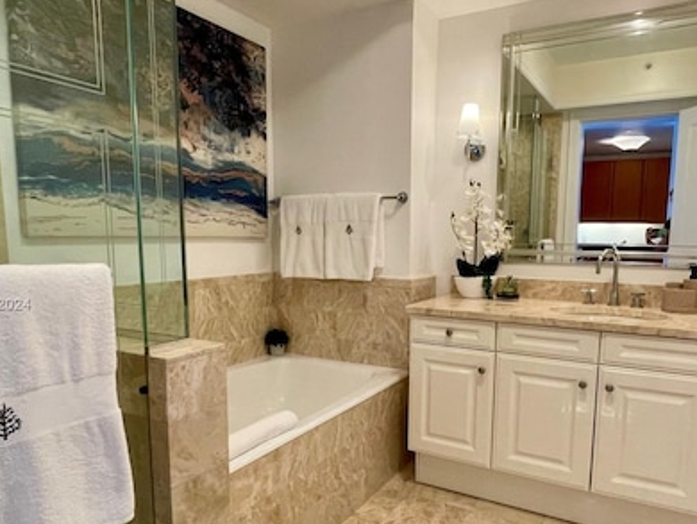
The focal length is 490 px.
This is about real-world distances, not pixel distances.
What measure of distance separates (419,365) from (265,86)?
1.81m

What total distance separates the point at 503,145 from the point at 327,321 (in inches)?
52.4

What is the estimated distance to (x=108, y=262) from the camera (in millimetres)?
1187

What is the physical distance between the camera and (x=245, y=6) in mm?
2687

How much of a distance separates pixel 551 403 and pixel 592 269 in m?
0.77

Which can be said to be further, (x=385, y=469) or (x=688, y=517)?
(x=385, y=469)

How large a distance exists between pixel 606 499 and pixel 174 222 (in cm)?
193

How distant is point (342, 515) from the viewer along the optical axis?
200 cm

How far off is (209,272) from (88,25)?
1.38m

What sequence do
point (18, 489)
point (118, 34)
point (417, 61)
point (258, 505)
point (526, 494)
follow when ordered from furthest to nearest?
point (417, 61) > point (526, 494) > point (258, 505) > point (118, 34) > point (18, 489)

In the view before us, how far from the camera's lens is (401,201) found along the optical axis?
2.59 m

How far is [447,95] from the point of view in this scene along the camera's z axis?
108 inches

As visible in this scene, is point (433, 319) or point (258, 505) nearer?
point (258, 505)

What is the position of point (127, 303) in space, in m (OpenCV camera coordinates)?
(-0.50, 0.10, 1.16)

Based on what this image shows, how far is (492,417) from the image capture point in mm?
2043

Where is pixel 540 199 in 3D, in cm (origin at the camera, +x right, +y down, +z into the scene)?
(97, -31, 248)

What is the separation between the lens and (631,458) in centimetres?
177

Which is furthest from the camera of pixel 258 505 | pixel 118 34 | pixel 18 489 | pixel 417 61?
pixel 417 61

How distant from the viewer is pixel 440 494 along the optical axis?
87.4 inches

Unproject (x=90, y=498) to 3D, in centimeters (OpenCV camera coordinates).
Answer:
(-51, 47, 96)

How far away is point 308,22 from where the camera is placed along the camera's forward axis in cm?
284

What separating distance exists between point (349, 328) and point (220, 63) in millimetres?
1523
